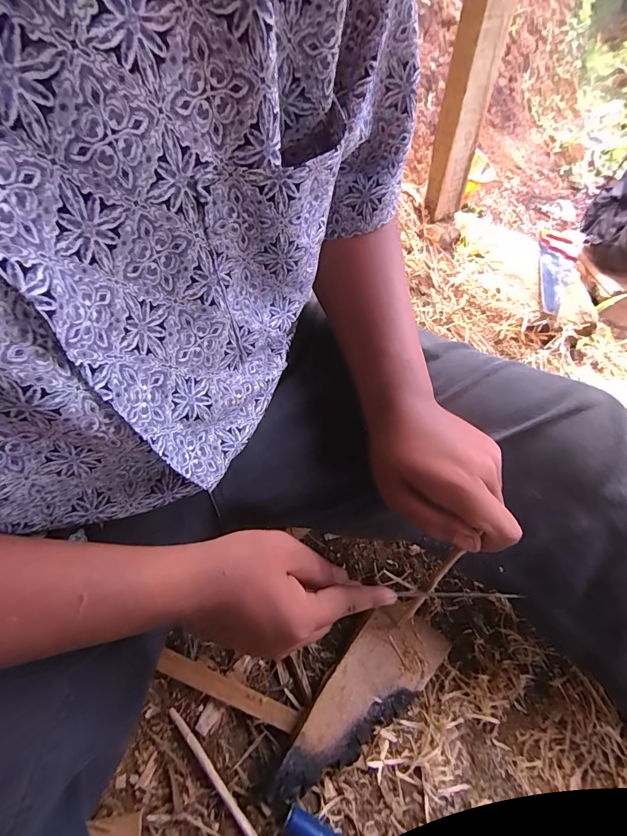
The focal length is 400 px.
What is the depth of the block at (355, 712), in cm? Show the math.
Edges: (422, 617), (288, 802)
Real size ≈ 22.0 cm
Size in pixels = √((422 − 288)² + (802 − 617)²) = 228 px
Distance from the camera = focal length × real size / size in pixels = 400 × 22.0 / 228 = 38.6 cm
